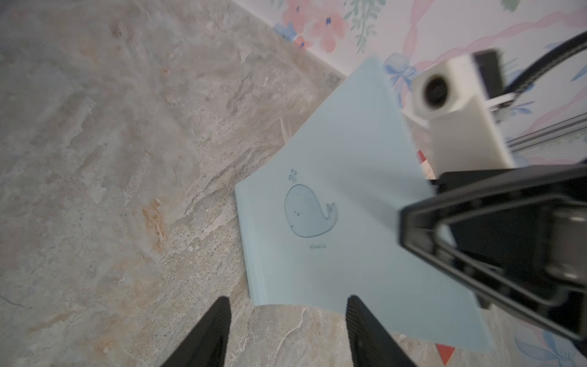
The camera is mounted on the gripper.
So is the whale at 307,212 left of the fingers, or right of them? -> right
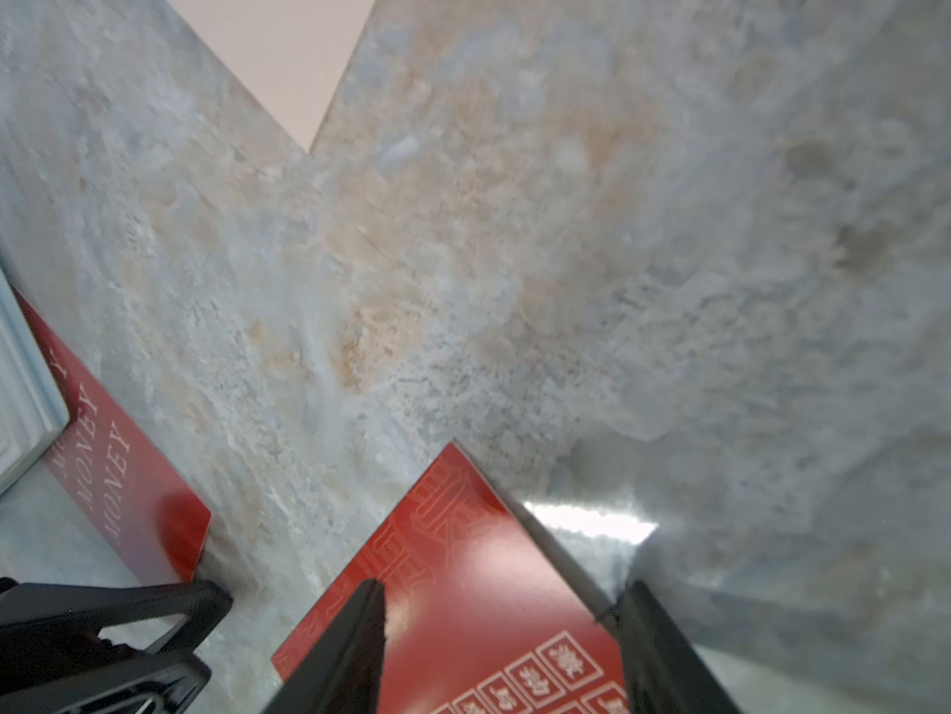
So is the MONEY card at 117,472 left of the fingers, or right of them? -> left
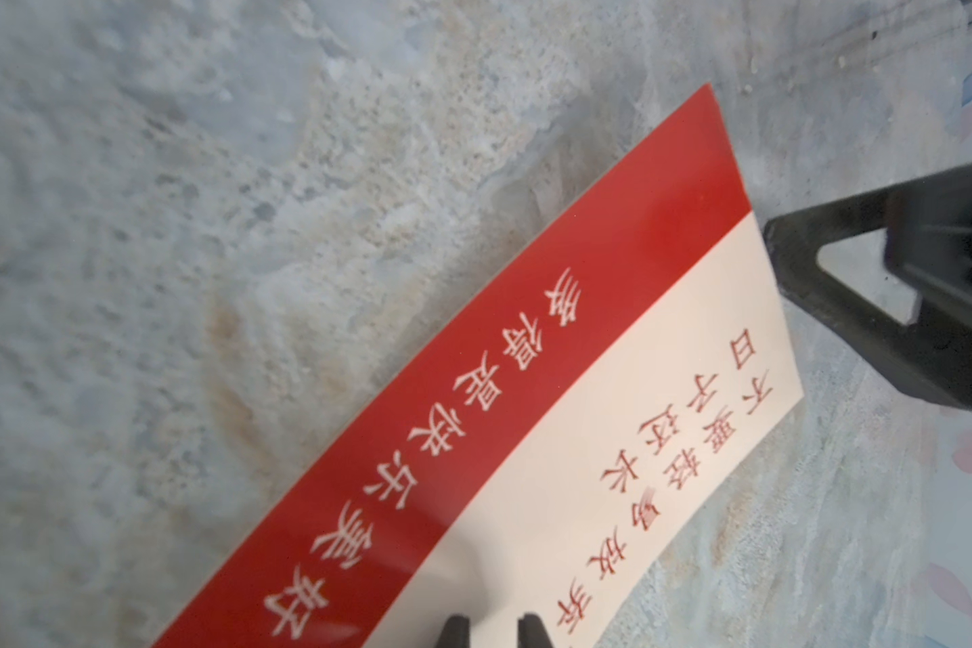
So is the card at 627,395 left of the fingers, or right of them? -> right
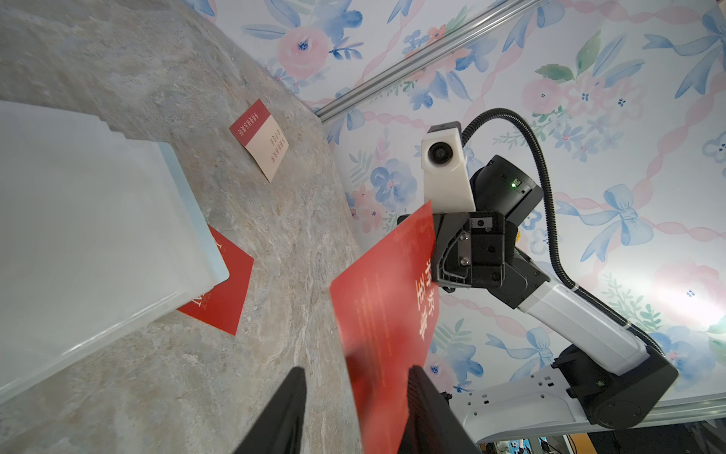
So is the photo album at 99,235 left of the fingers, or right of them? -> left
